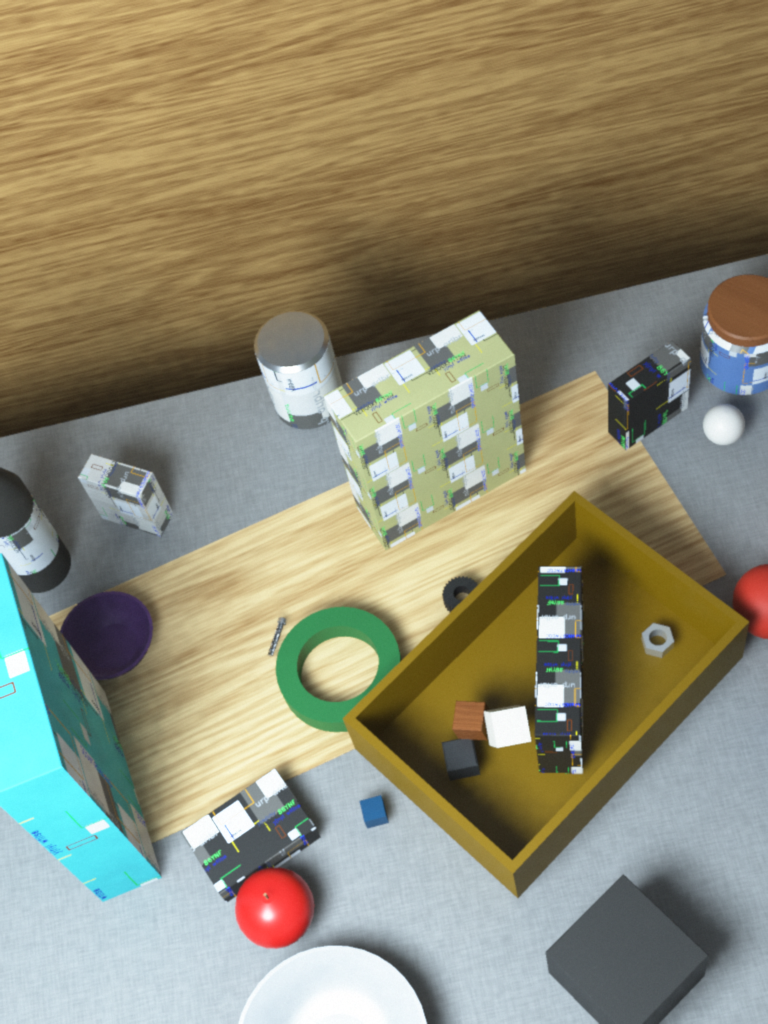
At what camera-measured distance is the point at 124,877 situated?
1330 mm

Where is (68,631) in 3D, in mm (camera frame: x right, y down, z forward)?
(-301, 114, 1469)

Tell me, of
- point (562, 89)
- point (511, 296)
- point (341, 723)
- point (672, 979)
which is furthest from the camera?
point (511, 296)

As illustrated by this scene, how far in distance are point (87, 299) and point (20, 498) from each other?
17.79 inches

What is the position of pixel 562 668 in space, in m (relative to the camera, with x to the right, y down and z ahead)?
(0.151, 0.133, 1.307)

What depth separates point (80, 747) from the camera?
121.9 cm

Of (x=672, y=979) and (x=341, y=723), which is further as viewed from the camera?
(x=341, y=723)

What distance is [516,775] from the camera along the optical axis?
1363 millimetres

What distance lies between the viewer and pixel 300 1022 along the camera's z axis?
4.207 ft

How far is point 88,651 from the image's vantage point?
1477mm

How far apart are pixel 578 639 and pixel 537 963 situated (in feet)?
0.893

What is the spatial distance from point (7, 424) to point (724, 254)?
93.9 centimetres

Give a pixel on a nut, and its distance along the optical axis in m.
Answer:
(657, 632), 1.405 m

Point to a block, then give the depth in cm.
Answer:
(374,811), 134.7 cm

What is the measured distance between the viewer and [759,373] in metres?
1.491

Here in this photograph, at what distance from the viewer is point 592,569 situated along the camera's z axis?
1452mm

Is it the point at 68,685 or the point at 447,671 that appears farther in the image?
the point at 447,671

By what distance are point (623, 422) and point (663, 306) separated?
184mm

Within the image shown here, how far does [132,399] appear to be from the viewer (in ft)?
6.482
